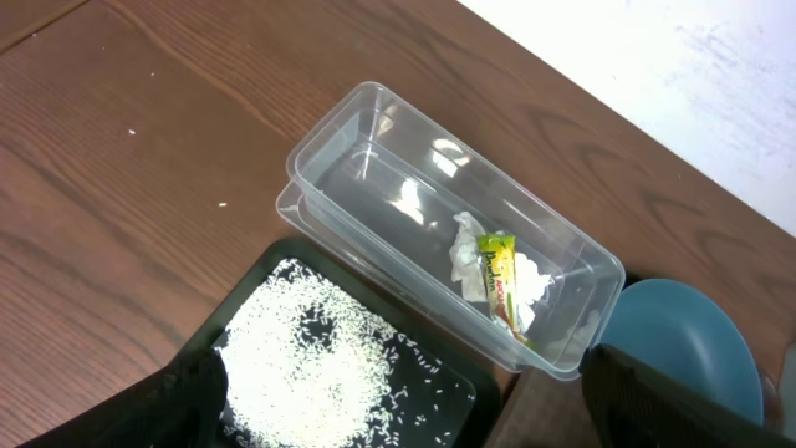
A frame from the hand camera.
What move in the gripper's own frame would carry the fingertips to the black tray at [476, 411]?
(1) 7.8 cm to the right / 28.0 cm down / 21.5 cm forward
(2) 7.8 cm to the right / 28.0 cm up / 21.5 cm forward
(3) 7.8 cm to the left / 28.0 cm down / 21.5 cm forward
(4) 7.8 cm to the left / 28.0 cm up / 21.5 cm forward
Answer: 1
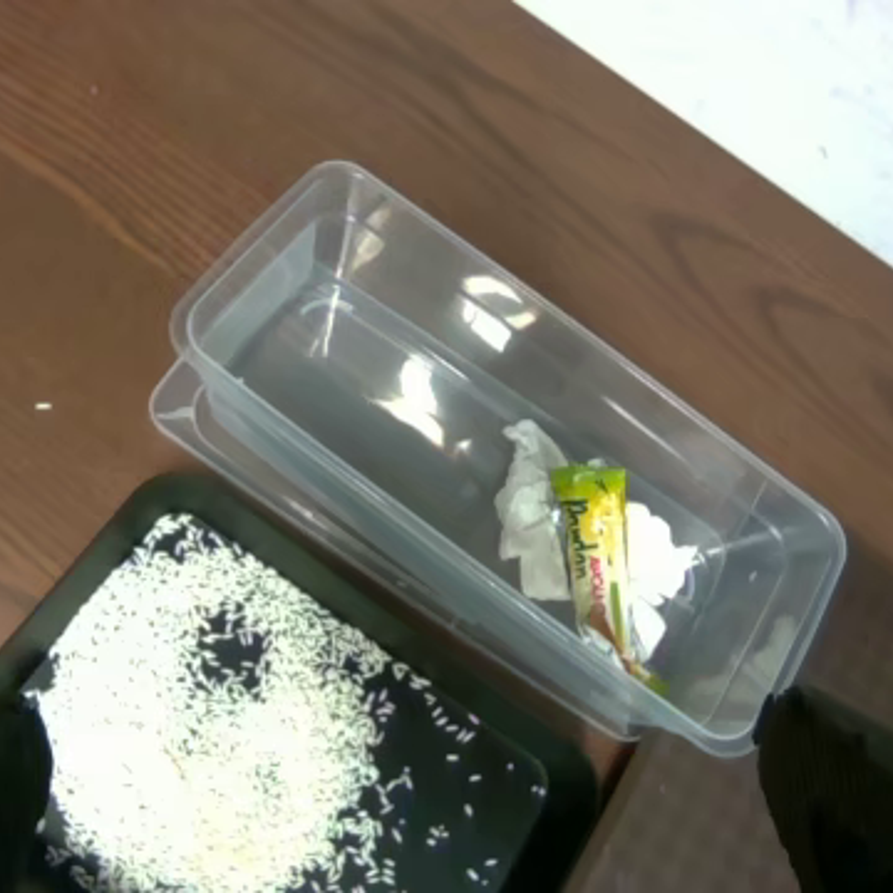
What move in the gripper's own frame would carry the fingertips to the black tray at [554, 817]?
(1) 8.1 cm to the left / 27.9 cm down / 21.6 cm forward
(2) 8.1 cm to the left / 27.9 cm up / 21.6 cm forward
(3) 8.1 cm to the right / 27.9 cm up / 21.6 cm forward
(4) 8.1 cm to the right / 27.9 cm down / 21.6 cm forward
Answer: 4
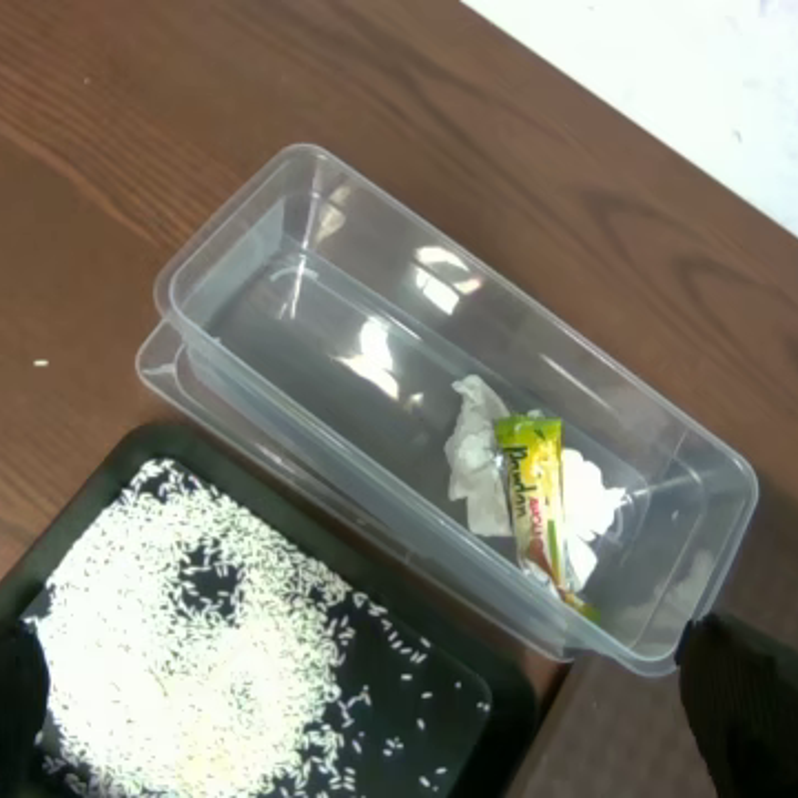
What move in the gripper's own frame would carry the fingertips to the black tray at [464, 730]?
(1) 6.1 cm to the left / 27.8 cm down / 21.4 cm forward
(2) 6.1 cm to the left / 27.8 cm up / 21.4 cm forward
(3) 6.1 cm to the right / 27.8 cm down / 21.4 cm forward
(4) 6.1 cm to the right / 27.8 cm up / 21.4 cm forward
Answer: 3
